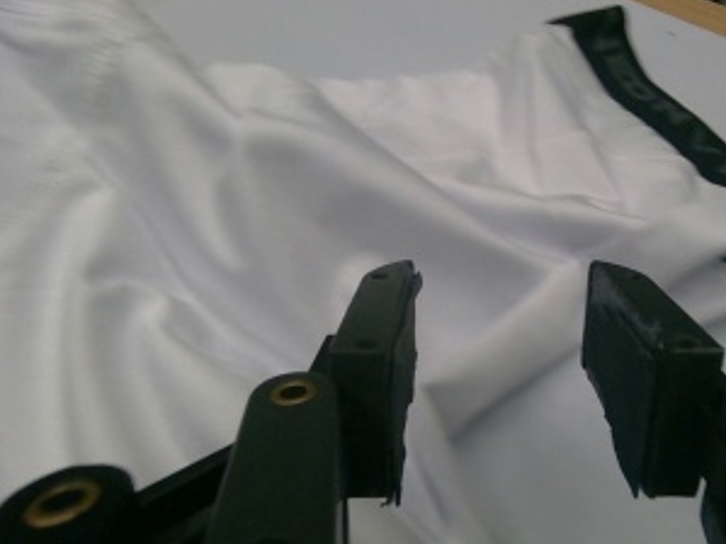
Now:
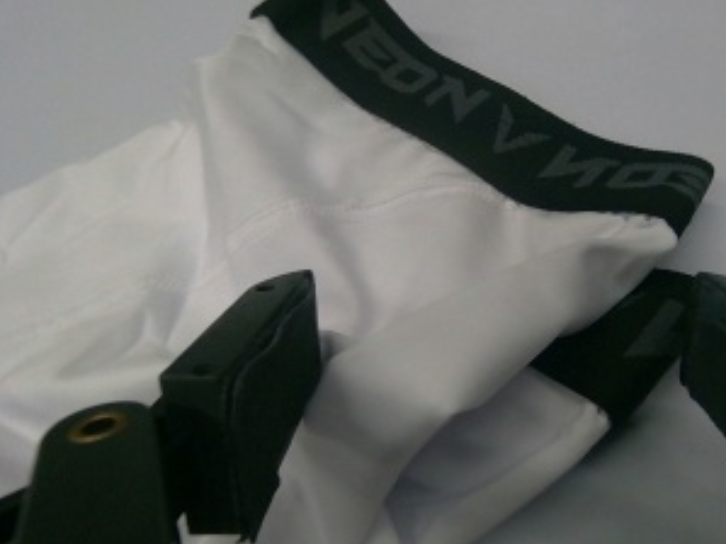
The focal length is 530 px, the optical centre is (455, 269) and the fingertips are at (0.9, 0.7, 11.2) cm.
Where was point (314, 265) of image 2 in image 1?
[593, 170]
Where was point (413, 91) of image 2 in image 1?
[644, 100]
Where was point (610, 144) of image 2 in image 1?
out of view
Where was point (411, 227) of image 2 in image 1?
[644, 171]
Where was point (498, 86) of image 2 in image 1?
[693, 115]
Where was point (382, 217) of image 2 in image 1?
[626, 162]
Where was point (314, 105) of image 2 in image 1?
[587, 87]
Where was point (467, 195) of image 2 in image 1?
[678, 163]
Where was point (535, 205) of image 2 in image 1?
[717, 182]
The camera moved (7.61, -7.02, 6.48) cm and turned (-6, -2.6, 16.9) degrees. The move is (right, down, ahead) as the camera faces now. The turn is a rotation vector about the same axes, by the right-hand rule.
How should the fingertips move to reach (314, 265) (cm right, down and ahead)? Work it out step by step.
Match in image 1: (593, 170)
Lens distortion: small
With the camera's turn undone = (593, 170) rotated by (6, 2.6, -16.9) degrees = (578, 69)
Disparity in x = 578 - 314 = 264 px
Pixels from centre = 578 - 455 = 123 px
Depth = (focal length · move right - pixels from centre · move ahead) / disparity = (530 · 7.61 - 123 · 6.48) / 264 = (4033.3 - 797.04) / 264 = 3236.26 / 264 = 12.3 cm
Right of the camera = (x - centre x) · depth / focal length = (314 - 455) · 12.3 / 530 = -3.3 cm
Down from the camera = (y - centre y) · depth / focal length = (265 - 269) · 12.3 / 530 = -0.1 cm
From the fingertips = (right, down, depth) - fingertips = (-3.3, -0.1, 12.3) - (0.9, 0.7, 11.2) = (-4.2, -0.8, 1.1) cm
Between the fingers? maybe
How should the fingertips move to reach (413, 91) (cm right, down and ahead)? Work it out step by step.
Match in image 1: (644, 100)
Lens distortion: small
With the camera's turn undone = (644, 100) rotated by (6, 2.6, -16.9) degrees = (611, -21)
Disparity in x = 611 - 413 = 198 px
Pixels from centre = 611 - 455 = 156 px
Depth = (focal length · move right - pixels from centre · move ahead) / disparity = (530 · 7.61 - 156 · 6.48) / 198 = (4033.3 - 1010.88) / 198 = 3022.42 / 198 = 15.3 cm
Right of the camera = (x - centre x) · depth / focal length = (413 - 455) · 15.3 / 530 = -1.2 cm
Down from the camera = (y - centre y) · depth / focal length = (91 - 269) · 15.3 / 530 = -5.1 cm
From the fingertips = (right, down, depth) - fingertips = (-1.2, -5.1, 15.3) - (0.9, 0.7, 11.2) = (-2.1, -5.8, 4.1) cm
Between the fingers? no
